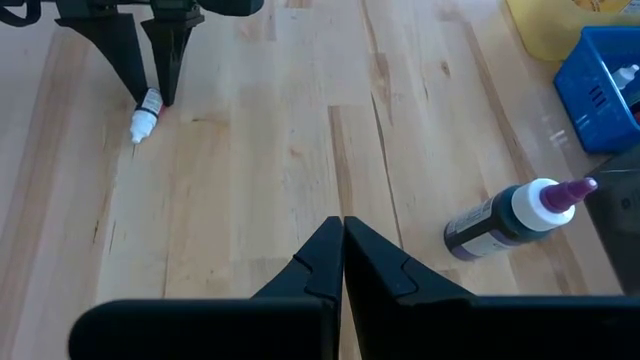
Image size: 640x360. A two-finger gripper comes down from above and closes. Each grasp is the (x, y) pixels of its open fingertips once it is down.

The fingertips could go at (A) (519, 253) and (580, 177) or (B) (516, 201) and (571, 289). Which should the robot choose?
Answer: A

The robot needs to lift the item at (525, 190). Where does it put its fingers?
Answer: [[513, 168], [567, 247]]

